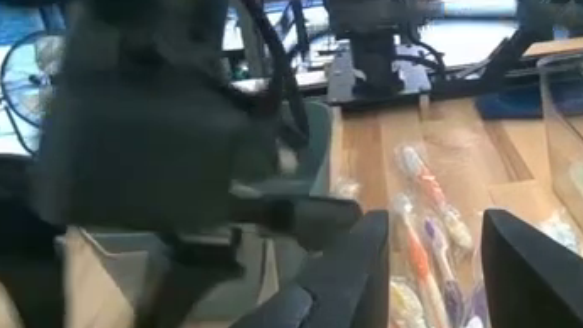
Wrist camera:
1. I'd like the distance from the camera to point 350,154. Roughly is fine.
The depth is 57 cm.
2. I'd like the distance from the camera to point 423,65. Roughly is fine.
The depth is 68 cm.
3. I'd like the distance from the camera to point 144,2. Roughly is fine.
The depth is 19 cm.
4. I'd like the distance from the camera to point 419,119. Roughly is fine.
The depth is 62 cm.
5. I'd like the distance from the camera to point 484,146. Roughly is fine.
The depth is 53 cm.
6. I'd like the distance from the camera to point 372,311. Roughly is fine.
The depth is 7 cm.
